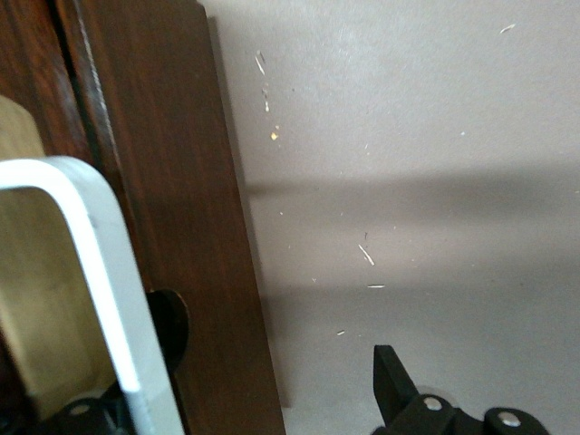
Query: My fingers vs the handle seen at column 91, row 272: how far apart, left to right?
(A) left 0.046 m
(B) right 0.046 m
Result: A
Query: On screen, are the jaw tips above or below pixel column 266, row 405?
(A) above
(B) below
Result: A
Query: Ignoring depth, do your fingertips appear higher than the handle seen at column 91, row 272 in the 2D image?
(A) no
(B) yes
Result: A
